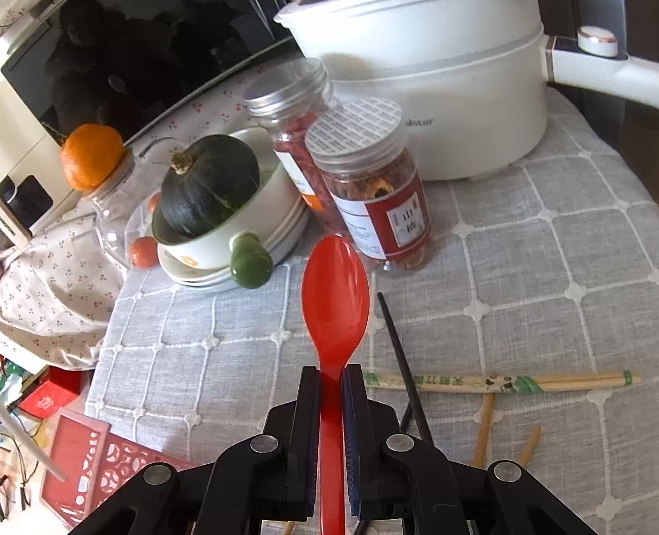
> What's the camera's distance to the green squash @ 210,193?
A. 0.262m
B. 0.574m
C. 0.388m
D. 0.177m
A
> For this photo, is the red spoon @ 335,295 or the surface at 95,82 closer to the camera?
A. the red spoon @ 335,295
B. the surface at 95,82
A
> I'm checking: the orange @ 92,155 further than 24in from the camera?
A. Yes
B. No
B
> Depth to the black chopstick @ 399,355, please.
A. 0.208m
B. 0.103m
A
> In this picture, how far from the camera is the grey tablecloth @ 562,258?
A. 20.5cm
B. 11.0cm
A
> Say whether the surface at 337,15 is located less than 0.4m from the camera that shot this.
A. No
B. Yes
B
